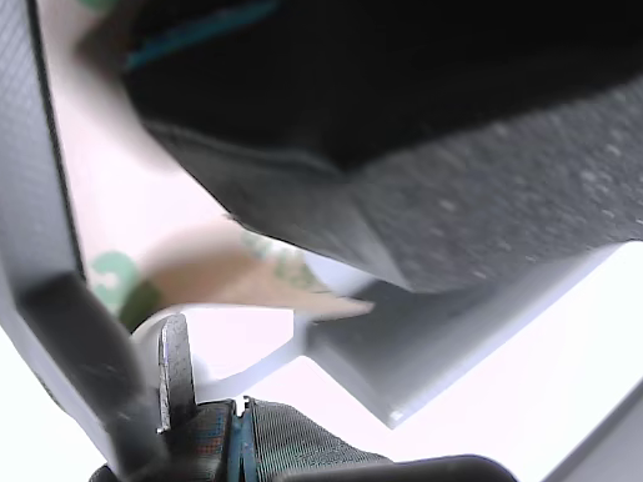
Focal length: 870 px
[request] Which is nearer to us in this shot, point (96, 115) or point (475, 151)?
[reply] point (475, 151)
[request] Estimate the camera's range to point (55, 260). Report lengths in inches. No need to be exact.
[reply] 4
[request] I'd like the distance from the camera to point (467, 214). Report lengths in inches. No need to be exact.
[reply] 3
